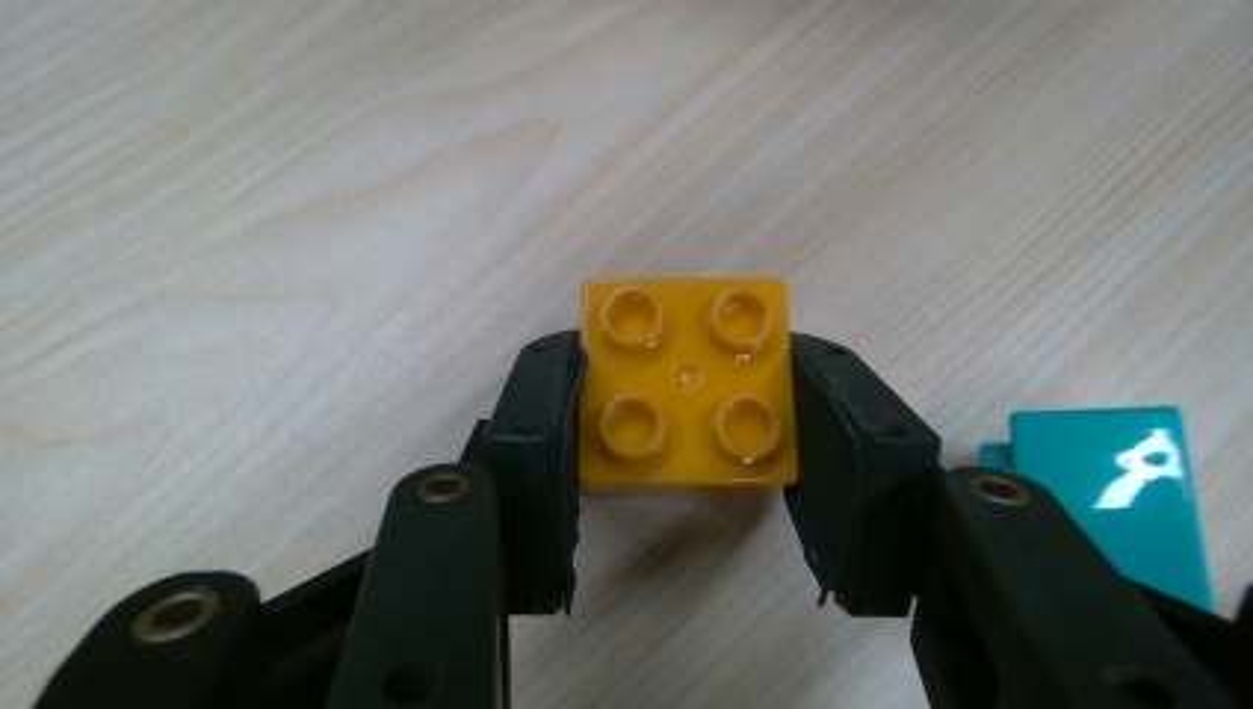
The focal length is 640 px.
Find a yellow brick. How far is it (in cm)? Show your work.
Location: (684, 403)
Edge pixels: (688, 279), (688, 483)
Size in the image = 483 - 279 = 204 px
Actual size ~ 2.9 cm
Depth = focal length * actual size / size in the image = 640 * 2.9 / 204 = 9.1 cm
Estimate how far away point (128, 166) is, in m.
0.14
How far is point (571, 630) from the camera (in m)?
0.11
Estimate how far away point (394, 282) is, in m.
0.13
